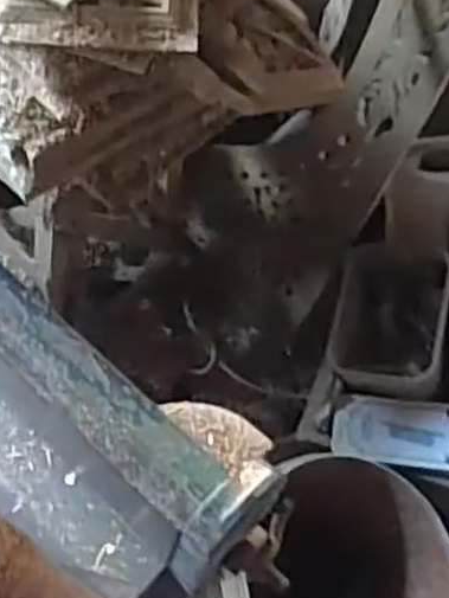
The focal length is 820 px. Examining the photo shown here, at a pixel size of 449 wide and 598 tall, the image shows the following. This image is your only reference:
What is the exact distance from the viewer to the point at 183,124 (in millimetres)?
998

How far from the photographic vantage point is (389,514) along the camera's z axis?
4.027ft

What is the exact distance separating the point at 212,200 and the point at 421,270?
440mm

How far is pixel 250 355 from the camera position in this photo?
1621mm

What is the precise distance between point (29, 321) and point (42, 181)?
0.331 meters

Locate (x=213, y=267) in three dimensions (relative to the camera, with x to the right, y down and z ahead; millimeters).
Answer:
(-23, -64, 1618)

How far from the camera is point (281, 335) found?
5.079 feet

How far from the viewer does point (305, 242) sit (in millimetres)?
1418

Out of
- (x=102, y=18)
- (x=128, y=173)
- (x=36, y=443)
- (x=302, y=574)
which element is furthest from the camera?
(x=302, y=574)

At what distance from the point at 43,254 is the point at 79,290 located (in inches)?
7.37

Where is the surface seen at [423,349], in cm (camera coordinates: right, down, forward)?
(28.3, 7.2, 122.3)

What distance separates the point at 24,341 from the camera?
593 millimetres

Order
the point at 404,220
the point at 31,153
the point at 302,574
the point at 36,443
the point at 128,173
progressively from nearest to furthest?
the point at 36,443 → the point at 31,153 → the point at 128,173 → the point at 302,574 → the point at 404,220

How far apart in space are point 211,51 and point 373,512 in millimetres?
701

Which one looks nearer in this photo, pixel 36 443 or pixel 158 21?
pixel 36 443

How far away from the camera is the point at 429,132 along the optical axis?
186.9 centimetres

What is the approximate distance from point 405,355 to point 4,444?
73.4 cm

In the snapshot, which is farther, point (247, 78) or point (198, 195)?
point (198, 195)

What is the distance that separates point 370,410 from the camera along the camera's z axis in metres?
1.261

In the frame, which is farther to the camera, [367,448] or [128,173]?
[367,448]

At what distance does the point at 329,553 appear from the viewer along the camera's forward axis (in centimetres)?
115.4

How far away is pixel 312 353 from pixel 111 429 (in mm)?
949

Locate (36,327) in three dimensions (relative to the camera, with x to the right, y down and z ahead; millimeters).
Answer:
(-142, 21, 605)
